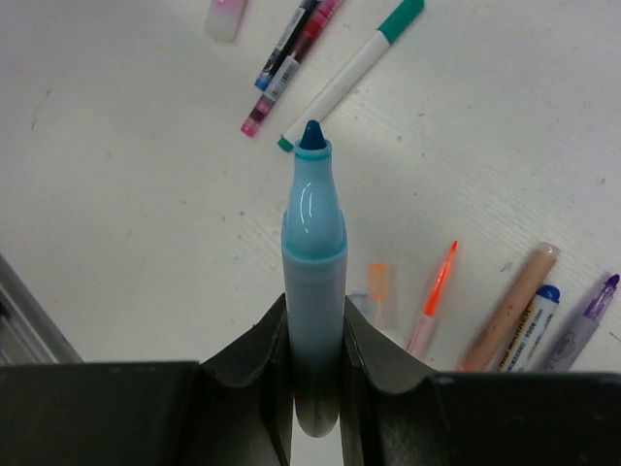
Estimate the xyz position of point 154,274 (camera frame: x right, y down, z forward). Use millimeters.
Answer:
(-125, 27, 290)

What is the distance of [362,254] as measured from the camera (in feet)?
0.78

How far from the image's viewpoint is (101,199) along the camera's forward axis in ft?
1.02

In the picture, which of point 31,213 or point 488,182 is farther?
point 31,213

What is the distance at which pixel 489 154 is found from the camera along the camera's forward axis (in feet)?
0.71

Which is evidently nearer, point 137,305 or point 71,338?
point 137,305

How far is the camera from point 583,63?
0.662 feet

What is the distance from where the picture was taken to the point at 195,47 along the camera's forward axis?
0.28m

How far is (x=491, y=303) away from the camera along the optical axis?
21.4 centimetres

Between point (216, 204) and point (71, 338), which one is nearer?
point (216, 204)

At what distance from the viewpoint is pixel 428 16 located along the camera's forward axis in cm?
22.8

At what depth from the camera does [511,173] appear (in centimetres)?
21.2

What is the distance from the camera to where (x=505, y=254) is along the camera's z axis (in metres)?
0.21

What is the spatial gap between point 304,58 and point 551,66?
0.15m

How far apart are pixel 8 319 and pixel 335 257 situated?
390mm

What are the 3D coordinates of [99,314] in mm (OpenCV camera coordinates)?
(-178, 61, 308)

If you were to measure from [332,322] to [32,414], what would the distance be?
6.4 centimetres

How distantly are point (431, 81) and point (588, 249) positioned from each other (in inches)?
5.05

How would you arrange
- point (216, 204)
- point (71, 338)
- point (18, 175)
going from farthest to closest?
1. point (18, 175)
2. point (71, 338)
3. point (216, 204)

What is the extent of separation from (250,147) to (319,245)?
0.20 metres

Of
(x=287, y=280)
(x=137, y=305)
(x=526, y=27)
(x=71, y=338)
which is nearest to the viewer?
(x=287, y=280)

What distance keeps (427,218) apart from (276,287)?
0.11 metres

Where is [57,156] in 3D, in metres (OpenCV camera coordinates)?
(-0.226, -0.071, 0.327)
